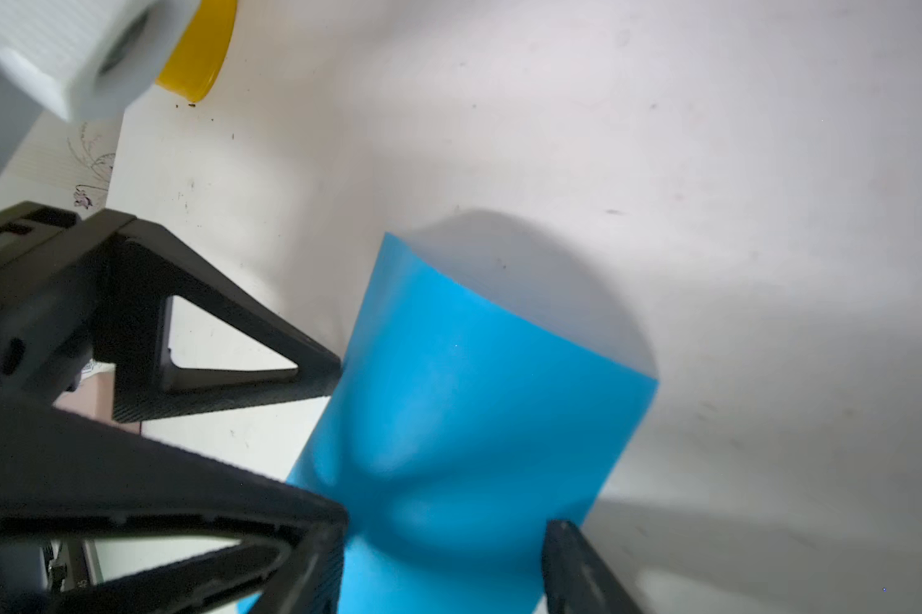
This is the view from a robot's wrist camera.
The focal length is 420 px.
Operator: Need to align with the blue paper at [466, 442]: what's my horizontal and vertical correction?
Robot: Right by 0.3 in; up by 0.5 in
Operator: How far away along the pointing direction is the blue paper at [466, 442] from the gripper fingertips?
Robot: 0.6 in
